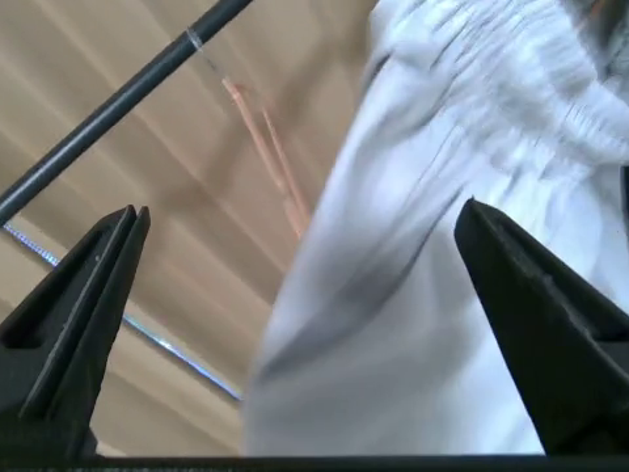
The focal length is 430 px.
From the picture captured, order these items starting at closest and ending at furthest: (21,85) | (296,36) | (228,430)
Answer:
1. (21,85)
2. (296,36)
3. (228,430)

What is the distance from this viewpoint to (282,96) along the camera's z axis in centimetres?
67.5

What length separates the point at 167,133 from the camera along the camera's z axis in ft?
1.94

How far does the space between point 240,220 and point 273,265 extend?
0.406 feet

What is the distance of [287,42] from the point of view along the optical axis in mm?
642

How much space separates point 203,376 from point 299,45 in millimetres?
614

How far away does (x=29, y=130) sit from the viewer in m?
0.48

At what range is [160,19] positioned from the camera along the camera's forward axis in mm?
522

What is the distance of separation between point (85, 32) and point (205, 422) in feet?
2.42

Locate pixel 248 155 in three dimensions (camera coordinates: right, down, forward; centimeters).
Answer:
(-10.9, -13.2, 68.1)

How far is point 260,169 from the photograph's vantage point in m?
0.70

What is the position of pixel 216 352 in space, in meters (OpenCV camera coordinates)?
(-0.189, 0.223, 0.797)

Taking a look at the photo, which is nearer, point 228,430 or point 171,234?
point 171,234

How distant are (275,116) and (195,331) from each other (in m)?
0.40

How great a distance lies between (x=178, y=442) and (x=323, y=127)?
2.267ft

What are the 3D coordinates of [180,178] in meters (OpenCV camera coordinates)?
(-0.207, -0.088, 0.632)

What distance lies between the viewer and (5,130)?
47.2 centimetres

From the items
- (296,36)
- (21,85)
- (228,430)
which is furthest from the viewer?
(228,430)

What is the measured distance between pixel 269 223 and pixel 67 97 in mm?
376

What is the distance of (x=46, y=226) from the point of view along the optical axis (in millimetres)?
542

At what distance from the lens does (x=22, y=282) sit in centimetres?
54.9

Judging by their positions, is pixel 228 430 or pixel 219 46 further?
pixel 228 430
